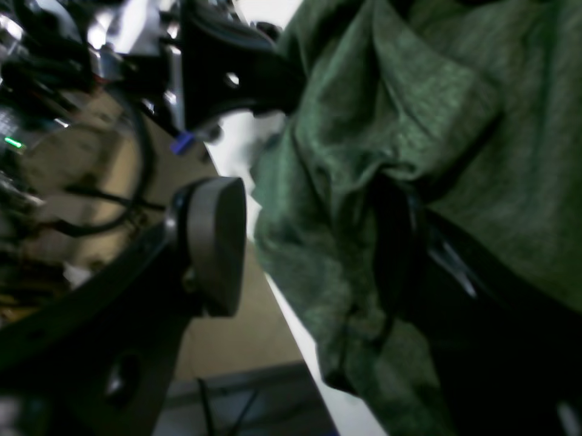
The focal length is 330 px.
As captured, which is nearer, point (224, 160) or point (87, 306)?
point (87, 306)

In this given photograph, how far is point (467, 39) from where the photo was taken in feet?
0.474

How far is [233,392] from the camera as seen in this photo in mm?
262

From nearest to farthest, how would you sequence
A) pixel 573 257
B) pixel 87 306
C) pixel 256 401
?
1. pixel 87 306
2. pixel 573 257
3. pixel 256 401

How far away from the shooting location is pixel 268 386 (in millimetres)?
272

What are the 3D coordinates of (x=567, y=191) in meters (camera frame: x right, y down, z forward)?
(0.096, -0.009, 0.106)

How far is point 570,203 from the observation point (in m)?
0.105

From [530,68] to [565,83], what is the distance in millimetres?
18

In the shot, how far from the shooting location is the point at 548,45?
118 mm

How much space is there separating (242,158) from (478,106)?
0.196m

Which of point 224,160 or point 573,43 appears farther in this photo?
point 224,160

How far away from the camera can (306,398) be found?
0.267m

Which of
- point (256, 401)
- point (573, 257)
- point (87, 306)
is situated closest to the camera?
point (87, 306)

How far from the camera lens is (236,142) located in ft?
0.974

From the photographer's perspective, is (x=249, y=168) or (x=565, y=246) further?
(x=249, y=168)

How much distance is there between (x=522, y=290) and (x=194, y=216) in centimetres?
7.5

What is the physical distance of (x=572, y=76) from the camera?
4.28 inches

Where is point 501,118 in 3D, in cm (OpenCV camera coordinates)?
(8.6, -4.1, 12.7)

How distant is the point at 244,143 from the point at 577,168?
0.765 ft

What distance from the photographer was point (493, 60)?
0.434 feet

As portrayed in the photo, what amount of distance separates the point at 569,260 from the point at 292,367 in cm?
24.6

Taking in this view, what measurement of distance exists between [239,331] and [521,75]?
4.940 ft

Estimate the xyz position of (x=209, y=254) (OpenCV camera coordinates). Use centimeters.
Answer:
(-2.0, 0.9, 8.8)
